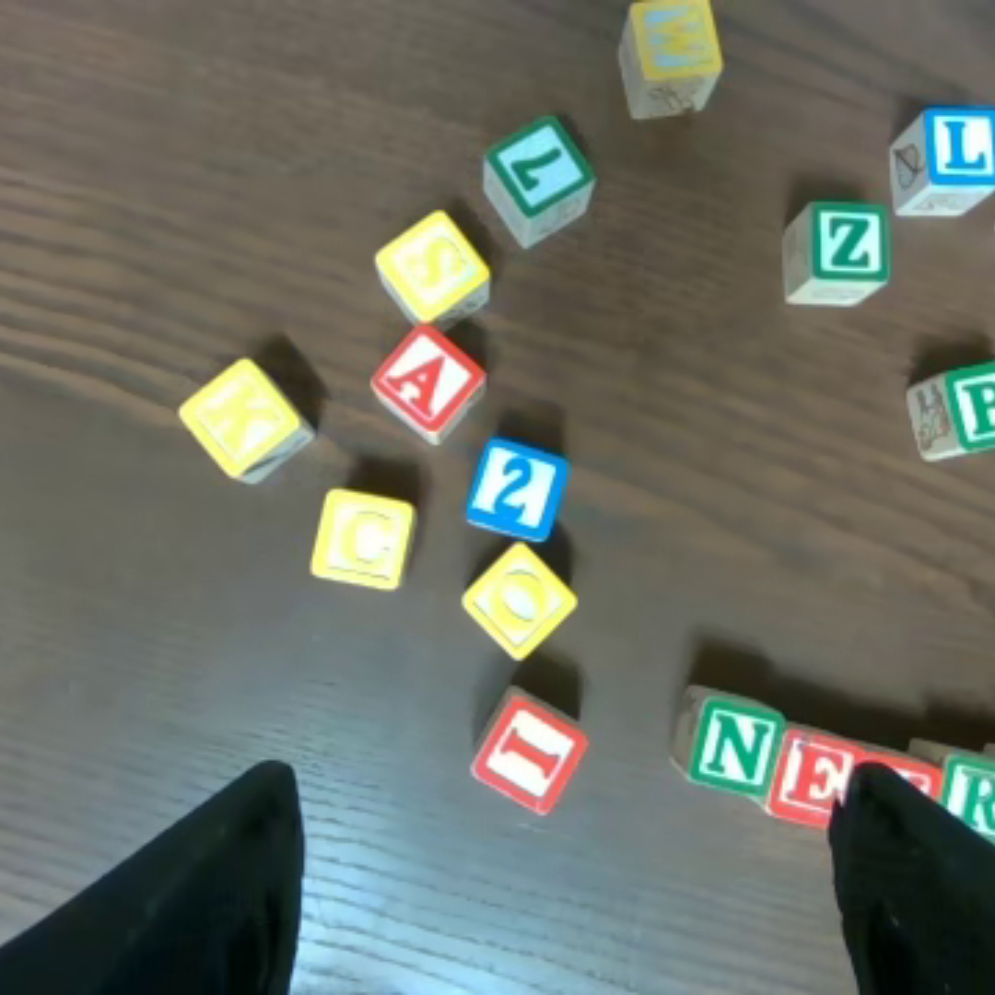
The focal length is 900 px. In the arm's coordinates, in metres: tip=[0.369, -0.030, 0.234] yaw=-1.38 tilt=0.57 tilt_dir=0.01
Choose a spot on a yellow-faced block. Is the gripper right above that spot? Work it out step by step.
Yellow-faced block: at (520, 603)
Spot straight below the gripper: (482, 655)
Offset right in the image ≈ 0.011 m
Offset up in the image ≈ 0.020 m
Image right, in the arm's axes = (cos(yaw), sin(yaw)) = (cos(-1.38), sin(-1.38)) = (0.190, -0.982)
Image up, in the arm's axes = (-sin(yaw), cos(yaw)) = (0.982, 0.190)
Move = offset right × image right + offset up × image up = 0.011 × (0.190, -0.982) + 0.020 × (0.982, 0.190) = (0.022, -0.007) m
Target = tip + move = (0.369, -0.030) + (0.022, -0.007) = (0.391, -0.037) m
Distance to move = √(0.022² + (-0.007)²) = 0.023 m
Lined up (within 0.02 m)? 0.023 ≥ 0.02, so no
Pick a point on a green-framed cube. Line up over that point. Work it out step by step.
Green-framed cube: at (540, 181)
Spot straight below the gripper: (482, 655)
Offset right in the image ≈ 0.015 m
Offset up in the image ≈ 0.169 m
Image right, in the arm's axes = (cos(yaw), sin(yaw)) = (cos(-1.38), sin(-1.38)) = (0.190, -0.982)
Image up, in the arm's axes = (-sin(yaw), cos(yaw)) = (0.982, 0.190)
Move = offset right × image right + offset up × image up = 0.015 × (0.190, -0.982) + 0.169 × (0.982, 0.190) = (0.169, 0.017) m
Target = tip + move = (0.369, -0.030) + (0.169, 0.017) = (0.538, -0.013) m
Distance to move = √(0.169² + 0.017²) = 0.170 m
Already lined up (within 0.02 m)? 0.170 ≥ 0.02, so no
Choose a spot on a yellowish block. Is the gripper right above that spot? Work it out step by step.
Yellowish block: at (429, 263)
Spot straight below the gripper: (482, 655)
Offset right in the image ≈ -0.022 m
Offset up in the image ≈ 0.137 m
Image right, in the arm's axes = (cos(yaw), sin(yaw)) = (cos(-1.38), sin(-1.38)) = (0.190, -0.982)
Image up, in the arm's axes = (-sin(yaw), cos(yaw)) = (0.982, 0.190)
Move = offset right × image right + offset up × image up = -0.022 × (0.190, -0.982) + 0.137 × (0.982, 0.190) = (0.130, 0.048) m
Target = tip + move = (0.369, -0.030) + (0.130, 0.048) = (0.499, 0.018) m
Distance to move = √(0.130² + 0.048²) = 0.139 m
Lined up (within 0.02 m)? 0.139 ≥ 0.02, so no
